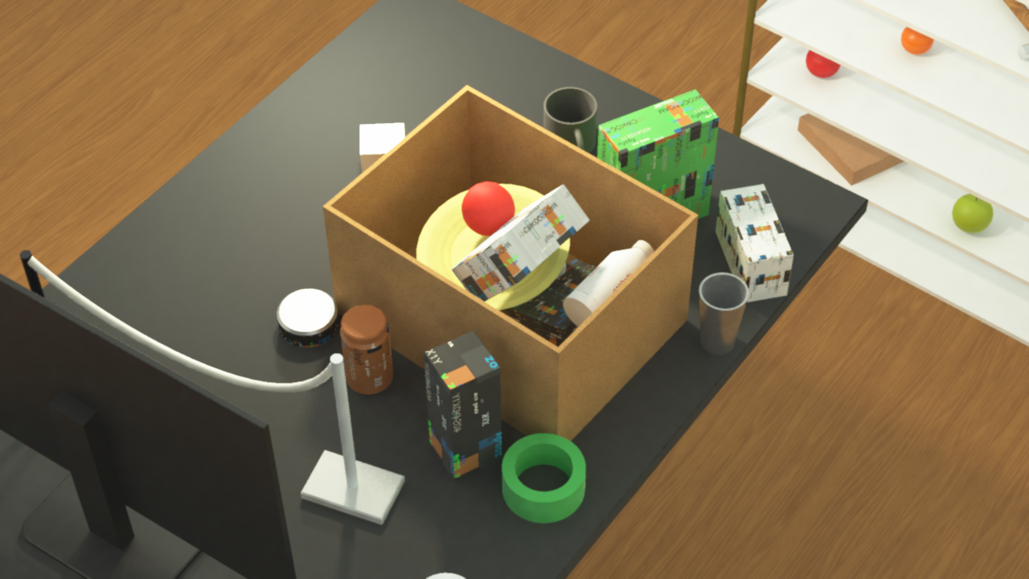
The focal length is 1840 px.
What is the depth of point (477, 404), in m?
2.332
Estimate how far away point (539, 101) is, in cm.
289.8
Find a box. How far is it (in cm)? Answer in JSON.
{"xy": [521, 244], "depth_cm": 237.4}
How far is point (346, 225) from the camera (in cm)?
244.5
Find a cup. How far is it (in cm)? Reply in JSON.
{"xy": [721, 311], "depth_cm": 248.0}
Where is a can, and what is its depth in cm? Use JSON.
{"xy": [308, 318], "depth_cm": 256.9}
